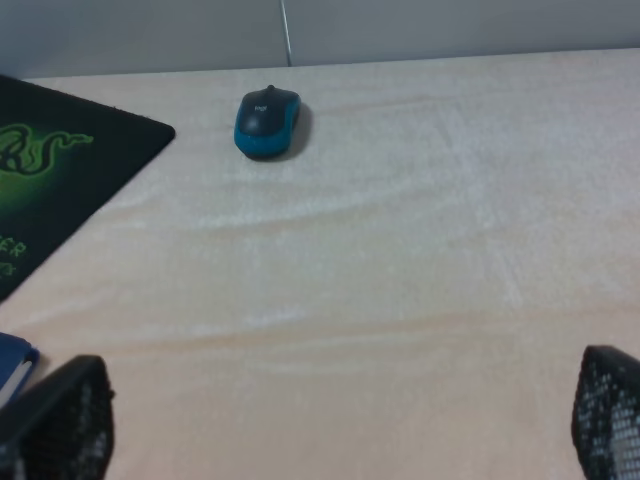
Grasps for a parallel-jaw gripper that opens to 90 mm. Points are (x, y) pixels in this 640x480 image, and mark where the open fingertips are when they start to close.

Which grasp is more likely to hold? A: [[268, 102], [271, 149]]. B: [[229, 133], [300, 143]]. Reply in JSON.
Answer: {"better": "B", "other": "too_narrow"}

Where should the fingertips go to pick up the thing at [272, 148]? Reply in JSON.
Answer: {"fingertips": [[232, 125], [306, 128]]}

